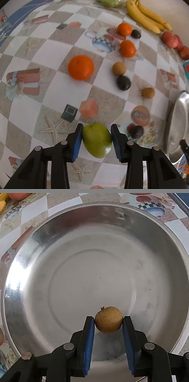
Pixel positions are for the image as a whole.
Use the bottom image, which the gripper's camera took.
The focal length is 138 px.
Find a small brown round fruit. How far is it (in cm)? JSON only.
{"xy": [108, 320], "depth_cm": 11.4}
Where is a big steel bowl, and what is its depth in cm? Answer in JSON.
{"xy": [98, 265], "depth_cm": 17.6}
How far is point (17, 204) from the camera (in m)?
0.256
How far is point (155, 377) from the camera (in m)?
0.052
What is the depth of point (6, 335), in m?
0.131
